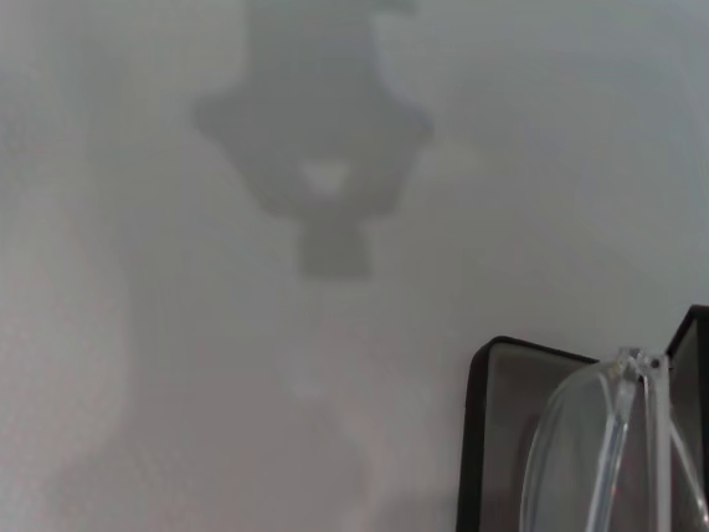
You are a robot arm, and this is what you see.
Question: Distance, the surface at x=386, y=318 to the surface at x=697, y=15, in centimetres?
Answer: 26.1 cm

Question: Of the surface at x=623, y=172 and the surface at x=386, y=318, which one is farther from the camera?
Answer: the surface at x=623, y=172

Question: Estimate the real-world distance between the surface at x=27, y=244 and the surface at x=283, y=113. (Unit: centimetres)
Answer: 10.5 cm

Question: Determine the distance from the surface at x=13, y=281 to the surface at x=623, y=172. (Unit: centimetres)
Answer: 25.1 cm

